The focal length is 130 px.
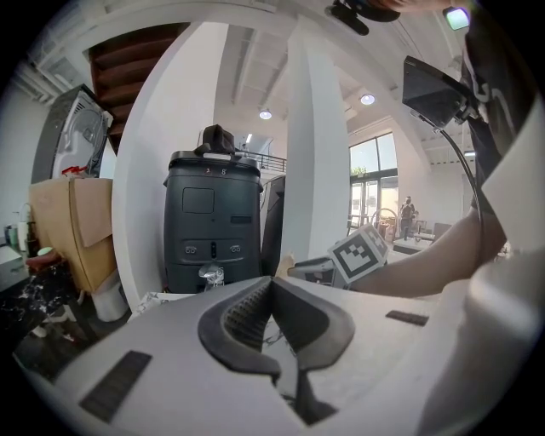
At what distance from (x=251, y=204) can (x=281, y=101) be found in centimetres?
608.6

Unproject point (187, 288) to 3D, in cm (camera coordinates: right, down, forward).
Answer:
(-45.4, 39.1, 57.1)

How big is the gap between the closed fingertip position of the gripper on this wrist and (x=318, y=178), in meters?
0.413

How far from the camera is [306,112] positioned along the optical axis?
452mm

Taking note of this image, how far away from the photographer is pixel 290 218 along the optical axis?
1.921 feet

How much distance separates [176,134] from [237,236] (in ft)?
3.018

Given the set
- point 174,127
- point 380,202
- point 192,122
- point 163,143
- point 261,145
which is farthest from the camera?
point 261,145

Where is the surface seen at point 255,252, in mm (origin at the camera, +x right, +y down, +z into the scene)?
(-99, 216, 747)

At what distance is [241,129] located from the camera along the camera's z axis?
5010mm

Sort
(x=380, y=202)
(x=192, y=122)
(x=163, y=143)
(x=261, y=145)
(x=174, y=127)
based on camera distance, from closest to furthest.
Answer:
(x=163, y=143) < (x=174, y=127) < (x=192, y=122) < (x=380, y=202) < (x=261, y=145)

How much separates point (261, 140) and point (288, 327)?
6.946m

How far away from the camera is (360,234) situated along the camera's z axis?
0.545 ft

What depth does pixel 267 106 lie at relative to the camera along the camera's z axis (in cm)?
462.0

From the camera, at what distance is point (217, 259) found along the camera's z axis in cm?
62.1

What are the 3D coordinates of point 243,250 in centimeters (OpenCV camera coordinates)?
(-15.8, 19.1, 68.7)

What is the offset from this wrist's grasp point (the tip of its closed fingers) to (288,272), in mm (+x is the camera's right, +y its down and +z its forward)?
(29, 73, 166)

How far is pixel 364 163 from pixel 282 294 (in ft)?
21.529

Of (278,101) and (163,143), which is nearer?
(163,143)

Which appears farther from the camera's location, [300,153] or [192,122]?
[192,122]

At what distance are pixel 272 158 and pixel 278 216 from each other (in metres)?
5.832

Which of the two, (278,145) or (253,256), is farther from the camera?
(278,145)

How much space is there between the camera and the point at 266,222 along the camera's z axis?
3.711 feet

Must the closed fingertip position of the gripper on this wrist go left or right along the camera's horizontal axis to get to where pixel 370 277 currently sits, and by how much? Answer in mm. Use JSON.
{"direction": "right", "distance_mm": 148}

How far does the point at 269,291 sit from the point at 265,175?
6149mm

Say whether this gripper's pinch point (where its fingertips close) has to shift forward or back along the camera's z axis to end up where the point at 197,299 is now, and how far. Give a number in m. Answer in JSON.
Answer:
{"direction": "back", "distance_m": 0.044}

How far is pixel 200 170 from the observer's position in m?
0.563

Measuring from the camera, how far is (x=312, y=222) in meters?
0.441
